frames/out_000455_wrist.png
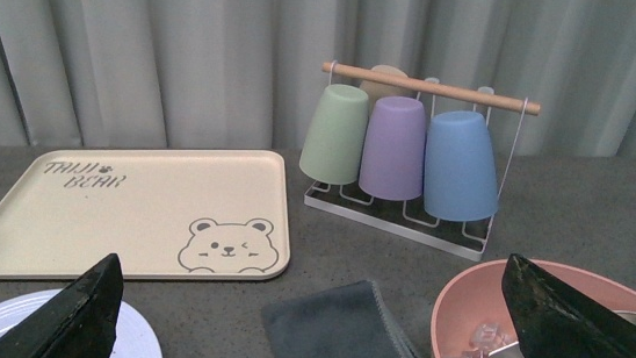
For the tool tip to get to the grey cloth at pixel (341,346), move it 6.2 cm to the right, 29.0 cm down and 20.6 cm forward.
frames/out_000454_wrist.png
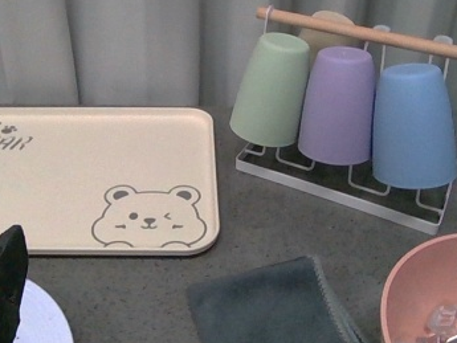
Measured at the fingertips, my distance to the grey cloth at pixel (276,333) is 36.0 cm.
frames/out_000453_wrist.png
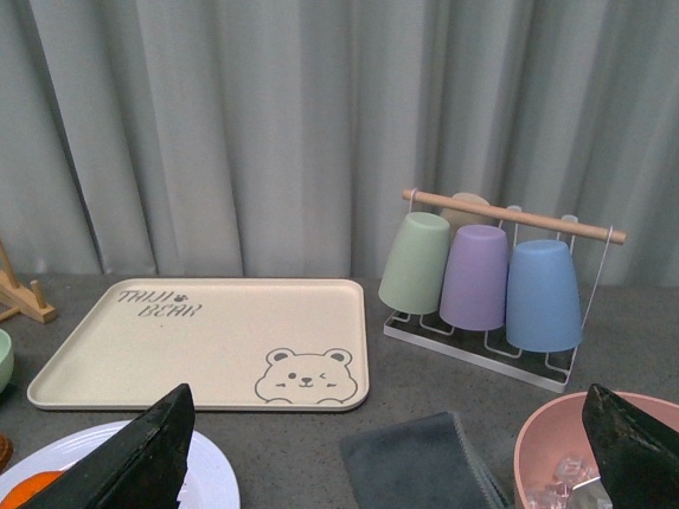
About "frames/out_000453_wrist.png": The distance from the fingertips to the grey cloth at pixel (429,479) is 36.3 cm.
